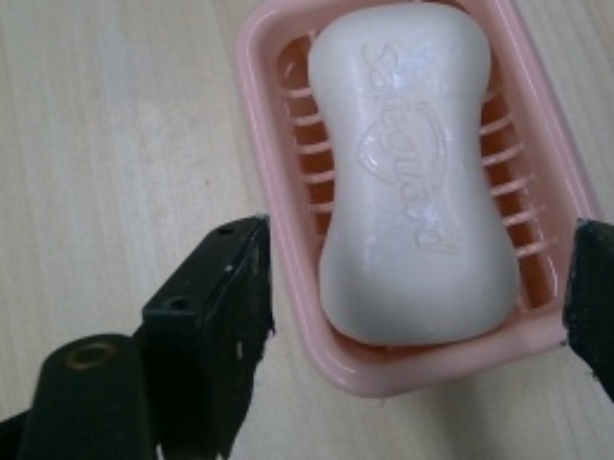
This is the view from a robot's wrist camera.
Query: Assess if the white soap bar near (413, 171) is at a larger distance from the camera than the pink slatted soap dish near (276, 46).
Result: no
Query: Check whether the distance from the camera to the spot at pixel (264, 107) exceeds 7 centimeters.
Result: yes
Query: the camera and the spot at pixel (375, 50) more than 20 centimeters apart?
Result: no
